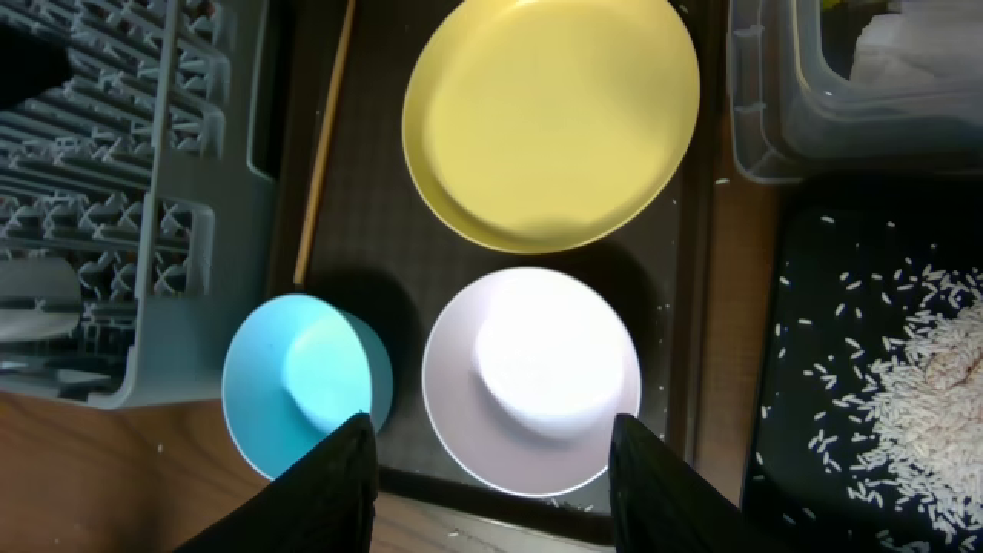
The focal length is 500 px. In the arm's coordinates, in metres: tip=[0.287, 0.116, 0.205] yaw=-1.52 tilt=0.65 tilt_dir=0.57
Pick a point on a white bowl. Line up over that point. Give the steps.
White bowl: pixel (530, 377)
Where the gripper would land: (614, 377)
Offset right in the picture ≈ -0.051 m
Offset up in the picture ≈ -0.001 m
Picture right, in the arm's axes = (cos(yaw), sin(yaw)) = (cos(-1.52), sin(-1.52)) = (0.051, -0.999)
Picture up, in the arm's axes = (-sin(yaw), cos(yaw)) = (0.999, 0.051)
Move = offset right × picture right + offset up × picture up = -0.051 × (0.051, -0.999) + (-0.001) × (0.999, 0.051) = (-0.004, 0.051) m
Goal = tip + move = (0.287, 0.116) + (-0.004, 0.051) = (0.283, 0.167) m
Distance to move = √((-0.004)² + 0.051²) = 0.051 m
Lined up to begin with (within 0.02 m)? 0.051 ≥ 0.02, so no
